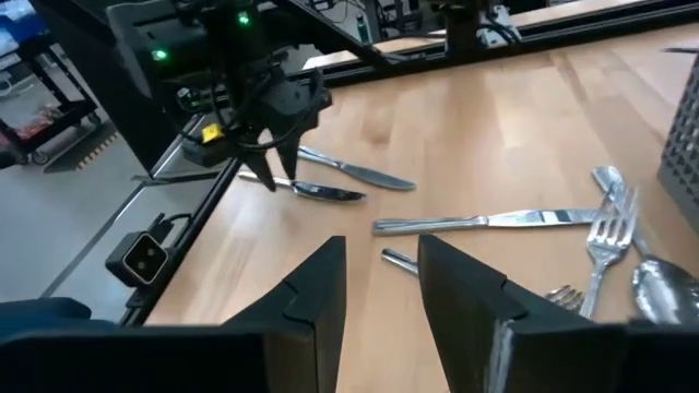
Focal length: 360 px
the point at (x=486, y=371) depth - 6 cm.
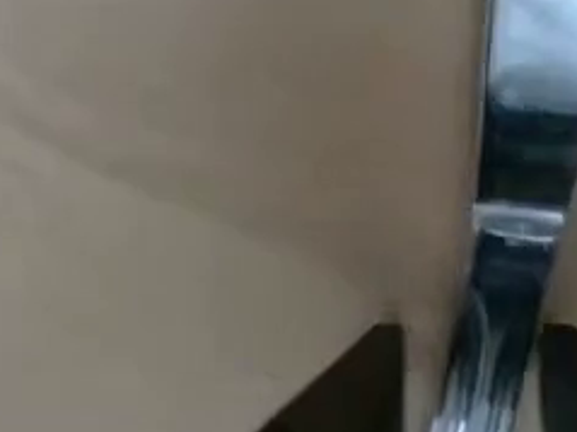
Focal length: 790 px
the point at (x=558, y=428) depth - 9 cm.
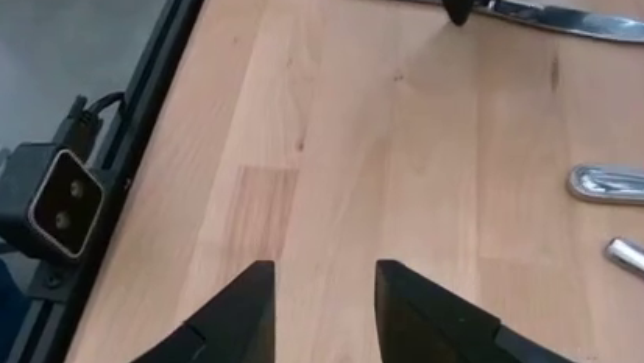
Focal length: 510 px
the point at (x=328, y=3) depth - 36 cm.
